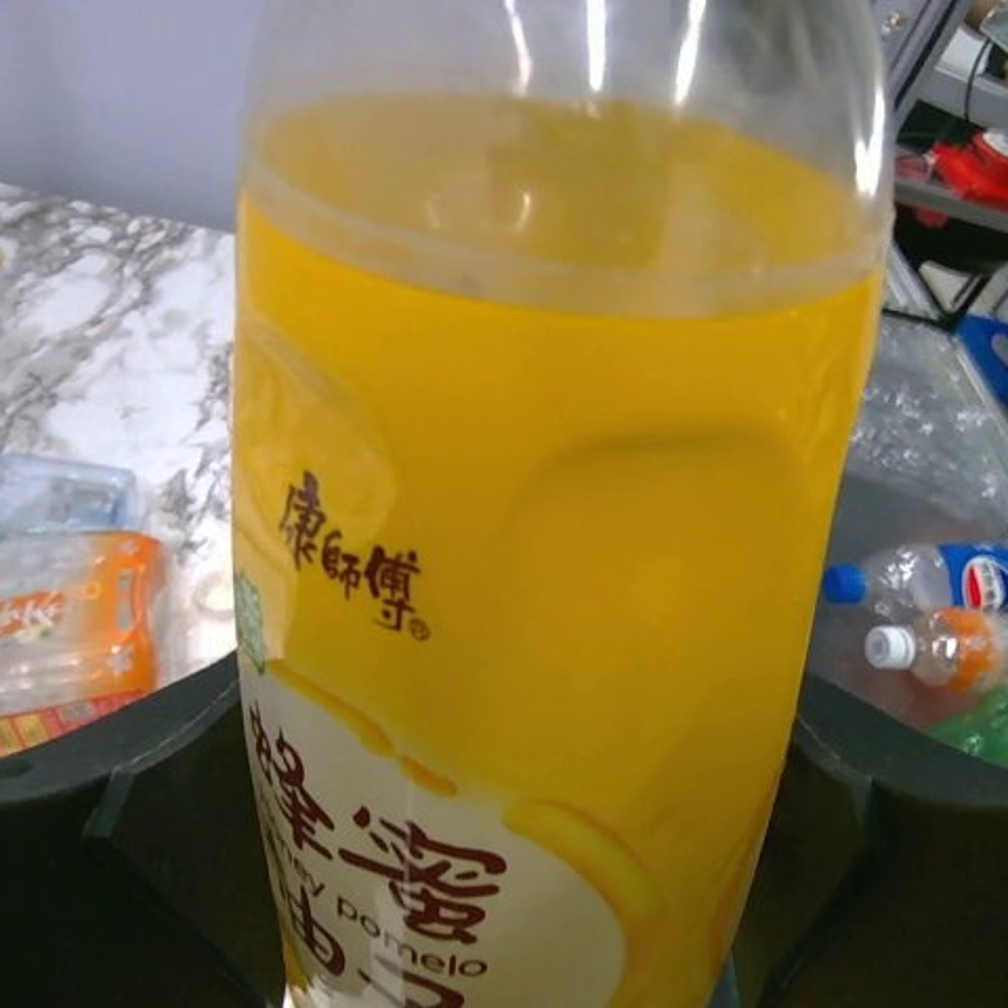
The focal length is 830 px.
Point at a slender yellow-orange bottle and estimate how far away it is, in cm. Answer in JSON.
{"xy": [561, 242], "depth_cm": 5.8}
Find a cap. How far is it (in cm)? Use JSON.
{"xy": [889, 649], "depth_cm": 60.1}
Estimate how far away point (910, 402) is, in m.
0.811
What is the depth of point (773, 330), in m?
0.063
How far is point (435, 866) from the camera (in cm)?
7.4
